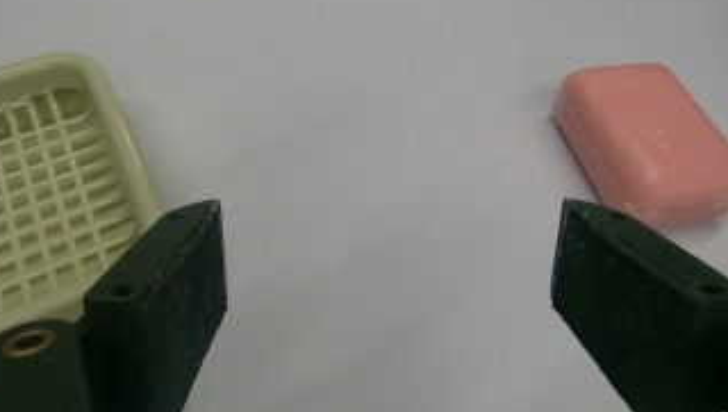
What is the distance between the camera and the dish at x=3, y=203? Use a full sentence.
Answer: The dish at x=3, y=203 lies at roughly 17.9 cm from the camera.
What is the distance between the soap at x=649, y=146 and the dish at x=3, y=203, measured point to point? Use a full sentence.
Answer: The distance from the soap at x=649, y=146 to the dish at x=3, y=203 is 25.5 cm.
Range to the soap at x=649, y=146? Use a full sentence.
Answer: The range from the camera to the soap at x=649, y=146 is 20.5 cm.
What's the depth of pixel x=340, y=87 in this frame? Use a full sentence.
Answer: In camera coordinates, pixel x=340, y=87 has a depth of 25.1 cm.
